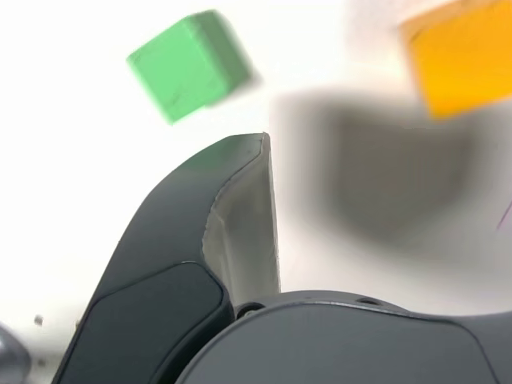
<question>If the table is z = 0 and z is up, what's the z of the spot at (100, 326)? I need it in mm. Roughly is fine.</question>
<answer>177</answer>
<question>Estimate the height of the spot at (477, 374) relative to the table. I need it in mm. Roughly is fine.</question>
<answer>180</answer>
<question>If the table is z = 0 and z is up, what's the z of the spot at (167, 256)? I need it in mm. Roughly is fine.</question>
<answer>162</answer>
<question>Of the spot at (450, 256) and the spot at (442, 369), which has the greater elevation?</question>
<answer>spot at (442, 369)</answer>
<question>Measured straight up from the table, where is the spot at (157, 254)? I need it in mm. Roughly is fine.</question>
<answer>161</answer>
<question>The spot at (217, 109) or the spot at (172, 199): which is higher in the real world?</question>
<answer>spot at (172, 199)</answer>
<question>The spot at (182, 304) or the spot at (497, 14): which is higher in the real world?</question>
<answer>spot at (182, 304)</answer>
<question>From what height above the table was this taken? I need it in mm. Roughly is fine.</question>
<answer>216</answer>
